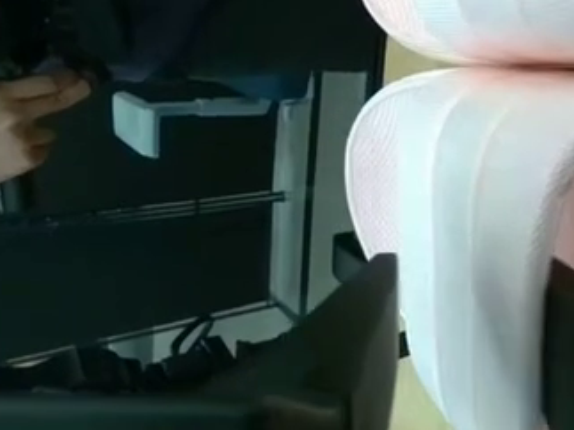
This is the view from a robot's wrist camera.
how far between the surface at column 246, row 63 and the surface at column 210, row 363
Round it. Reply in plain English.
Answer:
Roughly 0.4 m.
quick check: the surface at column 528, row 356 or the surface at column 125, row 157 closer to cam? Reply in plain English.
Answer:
Looks like the surface at column 528, row 356.
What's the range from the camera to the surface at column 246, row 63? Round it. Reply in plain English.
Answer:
0.7 m from the camera.
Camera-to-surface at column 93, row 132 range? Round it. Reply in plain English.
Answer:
Around 2.2 m.
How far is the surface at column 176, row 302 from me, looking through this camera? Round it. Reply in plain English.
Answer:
Roughly 2.5 m.
